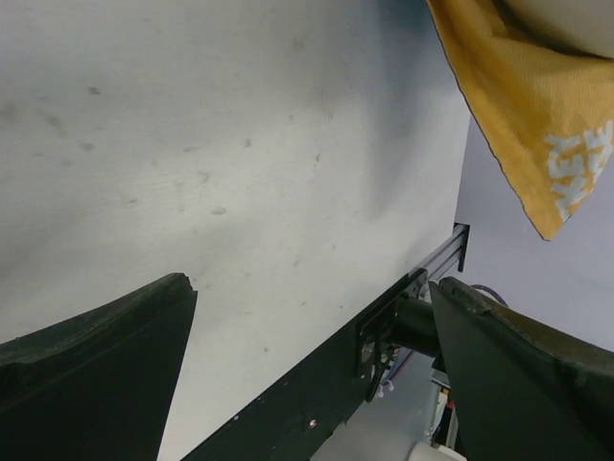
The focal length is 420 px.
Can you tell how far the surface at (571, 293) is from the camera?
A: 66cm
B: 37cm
A
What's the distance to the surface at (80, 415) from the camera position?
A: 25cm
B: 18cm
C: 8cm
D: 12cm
C
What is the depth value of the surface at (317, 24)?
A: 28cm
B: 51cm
A
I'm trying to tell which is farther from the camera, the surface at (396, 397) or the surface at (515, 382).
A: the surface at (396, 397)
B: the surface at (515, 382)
A
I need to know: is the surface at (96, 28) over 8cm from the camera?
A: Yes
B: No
A
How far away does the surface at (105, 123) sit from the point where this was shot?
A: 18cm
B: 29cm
A
